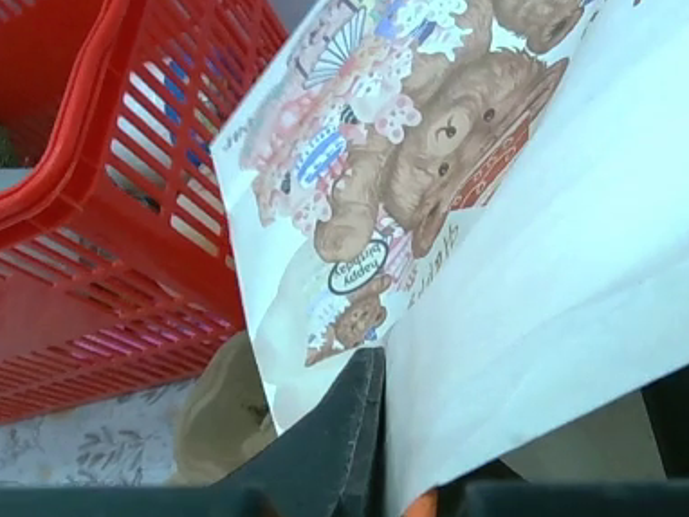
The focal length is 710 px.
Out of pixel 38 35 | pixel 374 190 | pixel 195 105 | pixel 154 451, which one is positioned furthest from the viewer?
pixel 38 35

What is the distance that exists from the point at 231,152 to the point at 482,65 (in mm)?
116

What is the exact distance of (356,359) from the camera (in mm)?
136

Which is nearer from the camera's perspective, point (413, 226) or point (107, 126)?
point (413, 226)

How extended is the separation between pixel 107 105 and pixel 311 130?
6.00 inches

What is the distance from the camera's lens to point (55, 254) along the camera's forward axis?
14.15 inches

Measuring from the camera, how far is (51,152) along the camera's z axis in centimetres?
31.2

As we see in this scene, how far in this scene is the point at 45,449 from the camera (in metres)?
0.608

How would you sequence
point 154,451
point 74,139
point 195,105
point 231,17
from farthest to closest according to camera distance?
1. point 154,451
2. point 231,17
3. point 195,105
4. point 74,139

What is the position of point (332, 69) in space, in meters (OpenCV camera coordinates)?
(-0.004, -0.063, 0.240)

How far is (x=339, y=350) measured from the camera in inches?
6.90

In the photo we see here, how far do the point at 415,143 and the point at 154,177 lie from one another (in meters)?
0.231

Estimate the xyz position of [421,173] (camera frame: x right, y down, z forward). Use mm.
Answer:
(21, -22, 188)

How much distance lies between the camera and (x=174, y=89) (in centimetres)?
43.0

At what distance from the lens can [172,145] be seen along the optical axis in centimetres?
41.7

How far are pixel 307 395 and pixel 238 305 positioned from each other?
0.268 metres

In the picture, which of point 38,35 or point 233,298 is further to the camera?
point 38,35

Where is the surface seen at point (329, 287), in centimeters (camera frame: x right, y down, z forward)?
(-0.4, 0.8, 19.2)

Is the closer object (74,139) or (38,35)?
(74,139)

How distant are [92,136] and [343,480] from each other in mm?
284

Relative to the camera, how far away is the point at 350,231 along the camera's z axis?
19.6cm

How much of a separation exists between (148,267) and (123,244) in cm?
2.6

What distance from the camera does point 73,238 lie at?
35.0 cm
